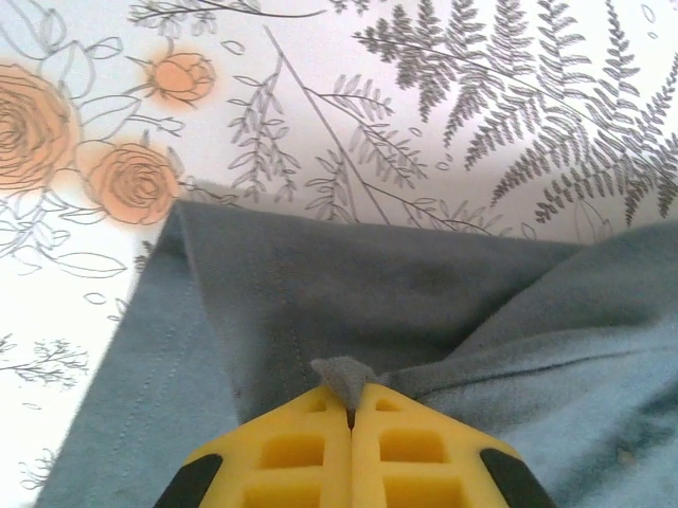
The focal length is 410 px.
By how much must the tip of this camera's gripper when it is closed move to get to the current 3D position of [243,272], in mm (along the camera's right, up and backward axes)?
(-36, 28, -47)

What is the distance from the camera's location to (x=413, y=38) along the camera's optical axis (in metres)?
0.155

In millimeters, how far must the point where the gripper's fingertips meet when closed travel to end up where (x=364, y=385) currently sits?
9

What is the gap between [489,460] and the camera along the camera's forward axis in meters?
0.061

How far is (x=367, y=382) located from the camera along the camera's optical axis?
0.300 ft

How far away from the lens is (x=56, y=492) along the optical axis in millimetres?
137

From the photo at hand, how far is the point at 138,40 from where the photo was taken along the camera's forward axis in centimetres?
13.5

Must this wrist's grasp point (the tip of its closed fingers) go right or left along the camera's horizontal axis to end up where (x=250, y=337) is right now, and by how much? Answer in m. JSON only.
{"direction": "left", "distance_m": 0.033}

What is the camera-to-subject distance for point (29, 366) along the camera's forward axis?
13.3 cm

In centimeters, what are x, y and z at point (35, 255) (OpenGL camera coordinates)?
(-9.9, 0.0, -13.2)

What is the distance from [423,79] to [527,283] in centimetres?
8.9

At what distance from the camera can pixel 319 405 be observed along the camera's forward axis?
82 mm

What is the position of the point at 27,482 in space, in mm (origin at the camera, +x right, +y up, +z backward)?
(-104, -75, -135)

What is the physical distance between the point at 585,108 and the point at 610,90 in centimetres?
1.5

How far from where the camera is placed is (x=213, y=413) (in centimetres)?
14.4

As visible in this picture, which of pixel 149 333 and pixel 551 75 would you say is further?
pixel 551 75

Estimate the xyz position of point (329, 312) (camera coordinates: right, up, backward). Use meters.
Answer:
(-0.005, -0.021, -0.148)

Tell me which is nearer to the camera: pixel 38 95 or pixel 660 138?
pixel 38 95

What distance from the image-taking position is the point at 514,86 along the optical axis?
0.165 metres

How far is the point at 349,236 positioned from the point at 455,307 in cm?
4.9

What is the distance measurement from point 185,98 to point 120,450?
122 mm

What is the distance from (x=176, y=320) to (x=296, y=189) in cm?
6.1

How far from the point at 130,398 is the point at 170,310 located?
3.3 centimetres

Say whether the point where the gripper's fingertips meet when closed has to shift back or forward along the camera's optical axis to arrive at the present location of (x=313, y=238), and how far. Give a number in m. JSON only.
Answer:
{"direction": "forward", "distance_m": 0.052}

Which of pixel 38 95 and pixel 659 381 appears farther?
pixel 659 381
